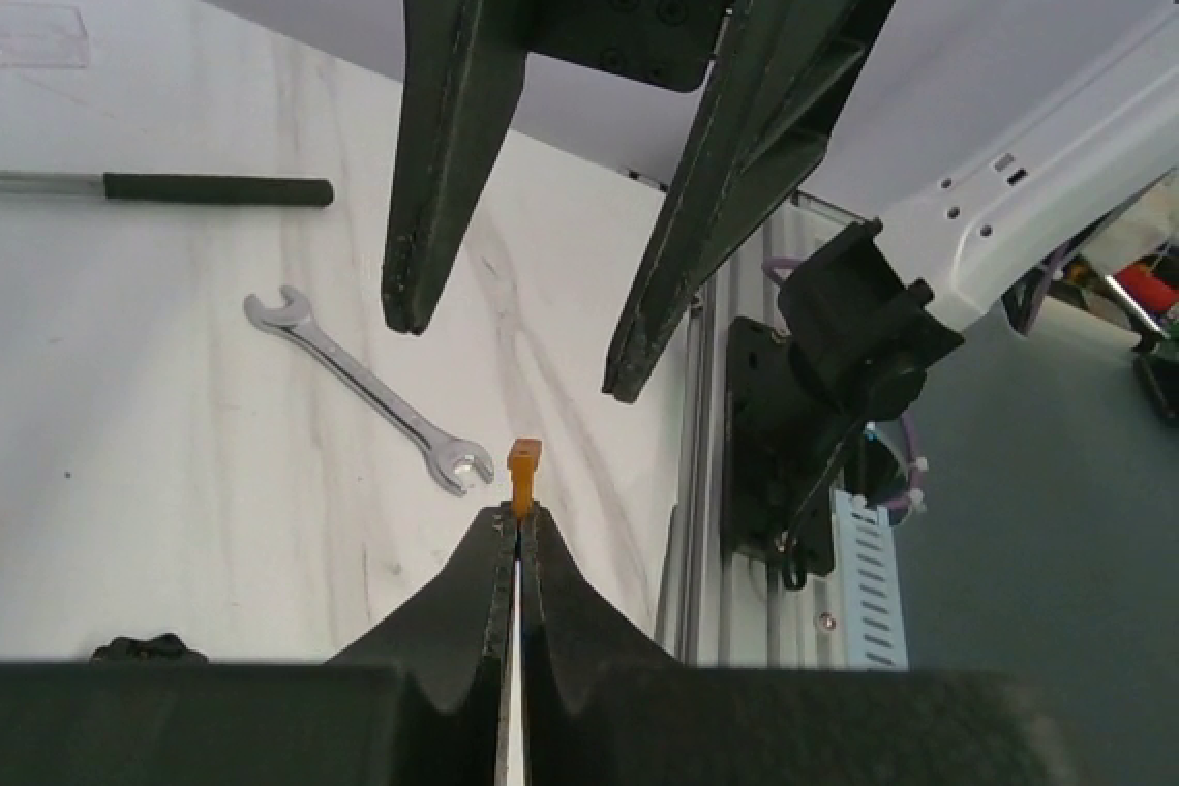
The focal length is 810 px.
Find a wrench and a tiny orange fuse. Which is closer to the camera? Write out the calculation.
Wrench: pixel (449, 458), depth ≈ 43.7 cm
Tiny orange fuse: pixel (524, 458), depth ≈ 15.0 cm
Comparison: 15.0 < 43.7
Answer: tiny orange fuse
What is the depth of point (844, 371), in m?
0.428
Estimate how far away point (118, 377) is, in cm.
40.8
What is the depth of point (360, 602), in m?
0.378
